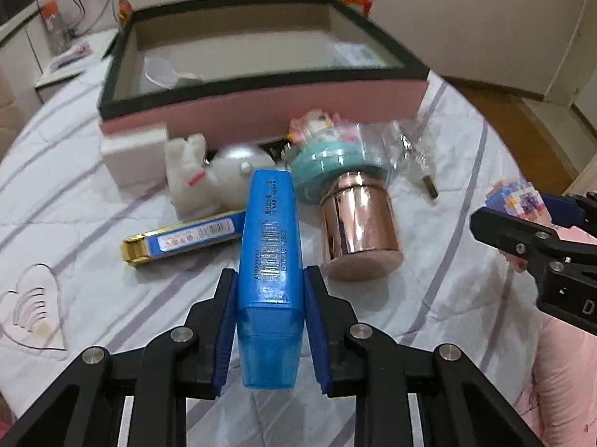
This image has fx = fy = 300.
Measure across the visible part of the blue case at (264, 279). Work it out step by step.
Actual size: about 2.4 cm
Edges: (238, 279), (302, 279)
Apparent size = 302 - 238 = 64 px
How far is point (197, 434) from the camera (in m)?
0.111
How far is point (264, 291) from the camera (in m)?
0.102
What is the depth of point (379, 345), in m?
0.068
